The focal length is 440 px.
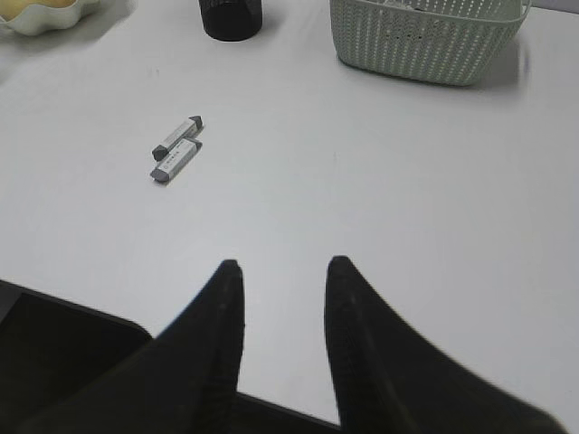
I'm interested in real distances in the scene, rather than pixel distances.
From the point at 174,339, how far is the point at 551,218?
385 millimetres

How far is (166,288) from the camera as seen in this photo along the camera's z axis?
34.3 cm

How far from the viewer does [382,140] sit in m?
0.433

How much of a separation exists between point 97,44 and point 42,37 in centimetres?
6.9

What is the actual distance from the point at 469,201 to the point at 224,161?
0.223 metres

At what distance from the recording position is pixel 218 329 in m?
0.083

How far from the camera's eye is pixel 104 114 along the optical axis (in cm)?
45.3

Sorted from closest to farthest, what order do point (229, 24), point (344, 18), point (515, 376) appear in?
point (515, 376) < point (344, 18) < point (229, 24)

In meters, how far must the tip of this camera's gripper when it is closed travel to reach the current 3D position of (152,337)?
0.236

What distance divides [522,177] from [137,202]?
1.134 feet

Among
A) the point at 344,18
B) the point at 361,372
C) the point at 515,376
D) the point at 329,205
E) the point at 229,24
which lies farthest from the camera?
the point at 229,24

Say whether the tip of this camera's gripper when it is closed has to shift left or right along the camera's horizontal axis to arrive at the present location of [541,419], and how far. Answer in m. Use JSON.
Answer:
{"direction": "right", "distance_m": 0.033}

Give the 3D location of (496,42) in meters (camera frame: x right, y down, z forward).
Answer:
(0.194, -0.149, 0.423)

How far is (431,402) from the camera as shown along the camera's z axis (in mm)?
61

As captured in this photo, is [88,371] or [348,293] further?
[88,371]

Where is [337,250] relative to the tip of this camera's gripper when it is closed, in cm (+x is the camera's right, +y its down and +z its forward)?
(3.9, 1.5, 24.0)

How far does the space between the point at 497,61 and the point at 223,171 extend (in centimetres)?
33.9

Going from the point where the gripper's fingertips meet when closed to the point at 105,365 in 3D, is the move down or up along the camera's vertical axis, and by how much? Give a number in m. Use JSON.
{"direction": "down", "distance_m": 0.090}

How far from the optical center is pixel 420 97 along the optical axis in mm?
471

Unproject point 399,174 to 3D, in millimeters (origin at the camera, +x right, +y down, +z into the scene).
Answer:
(100, -24, 408)

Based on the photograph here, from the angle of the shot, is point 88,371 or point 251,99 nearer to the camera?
point 88,371

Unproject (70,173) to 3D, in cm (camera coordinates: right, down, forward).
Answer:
(-20.2, -2.5, 40.9)

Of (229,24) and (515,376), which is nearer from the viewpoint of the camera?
(515,376)

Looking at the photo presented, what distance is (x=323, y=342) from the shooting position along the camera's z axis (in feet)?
1.043

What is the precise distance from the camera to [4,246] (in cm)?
36.5

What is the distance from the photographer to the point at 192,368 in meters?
0.071

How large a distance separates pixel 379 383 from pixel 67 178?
0.404 meters
